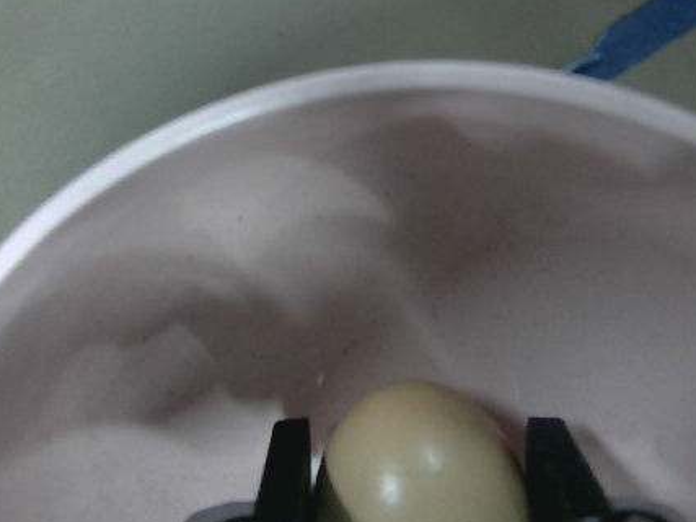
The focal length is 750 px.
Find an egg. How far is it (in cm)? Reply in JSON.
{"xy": [421, 485], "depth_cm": 12.7}
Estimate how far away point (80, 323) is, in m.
0.13
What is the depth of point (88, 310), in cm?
13.0
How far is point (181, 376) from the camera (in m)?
0.15
